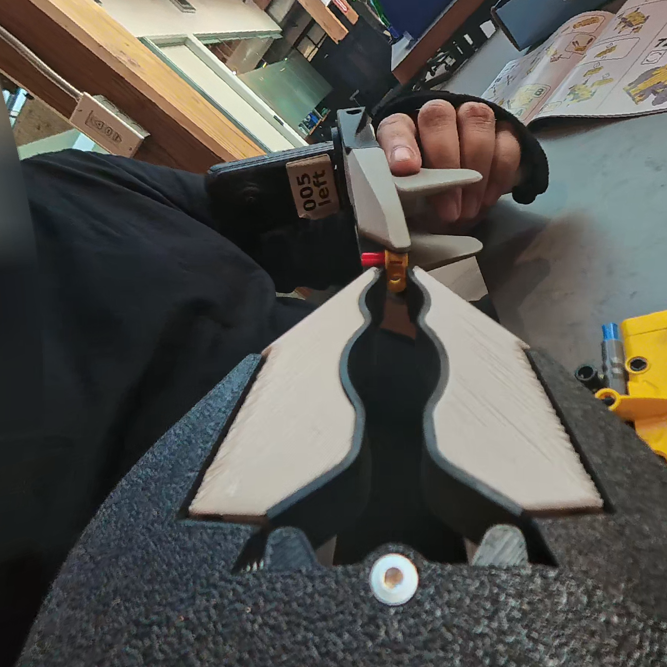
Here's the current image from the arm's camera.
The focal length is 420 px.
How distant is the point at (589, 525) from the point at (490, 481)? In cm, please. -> 1.5 cm
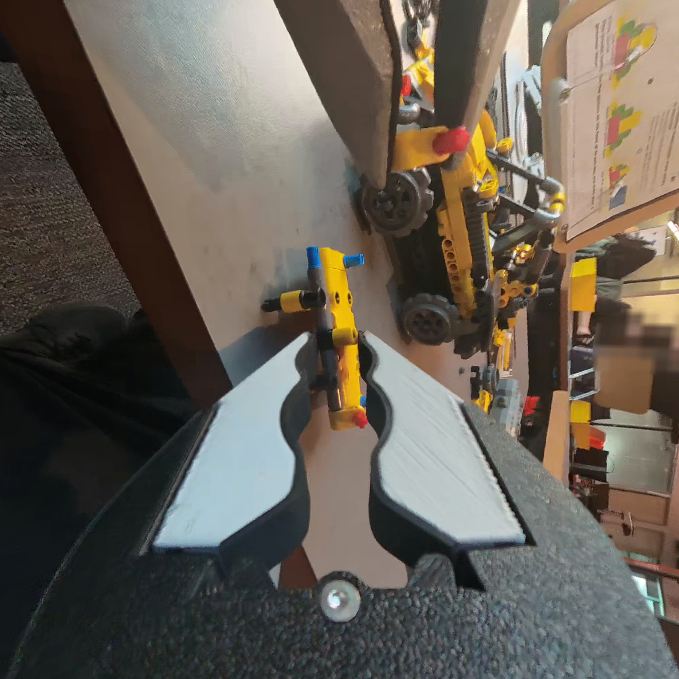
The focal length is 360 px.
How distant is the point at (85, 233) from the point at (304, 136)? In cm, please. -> 72.4 cm
